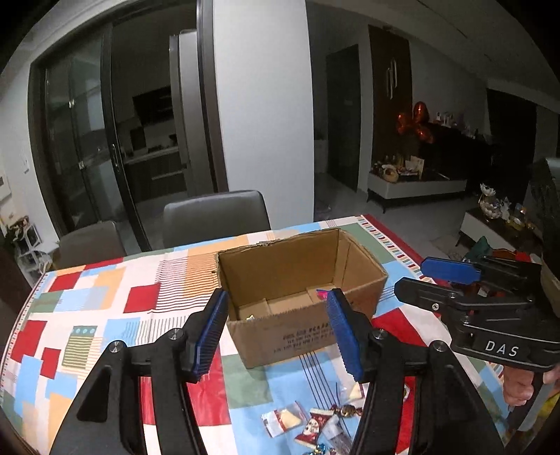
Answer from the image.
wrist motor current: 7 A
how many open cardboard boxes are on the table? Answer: there's one open cardboard box on the table.
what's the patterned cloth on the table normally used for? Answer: it's used to cover and protect a table, and to make it look nice.
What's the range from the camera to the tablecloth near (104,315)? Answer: about 0.39 m
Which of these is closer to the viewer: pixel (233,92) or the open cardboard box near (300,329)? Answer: the open cardboard box near (300,329)
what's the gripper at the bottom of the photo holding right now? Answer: it doesn't look like it's holding anything.
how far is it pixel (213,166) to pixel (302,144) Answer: about 0.59 m
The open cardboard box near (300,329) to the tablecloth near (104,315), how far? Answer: about 0.49 m
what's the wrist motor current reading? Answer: the wrist motor current is 7 A.
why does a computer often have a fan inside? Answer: the fan moves air through to keep the parts from overheating.
